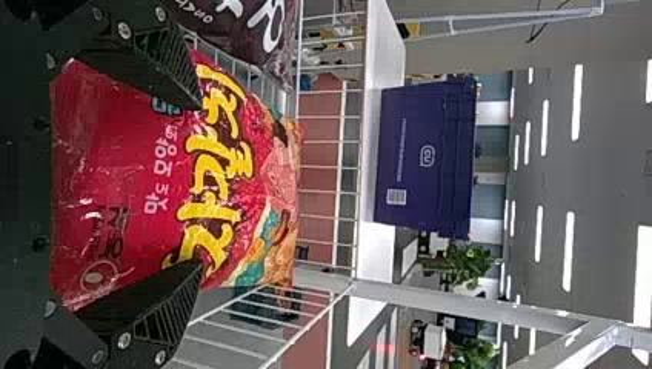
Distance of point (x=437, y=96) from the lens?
114.2 cm
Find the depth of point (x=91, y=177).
14.5 cm
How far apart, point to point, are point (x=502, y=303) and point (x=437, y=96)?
95.4 cm
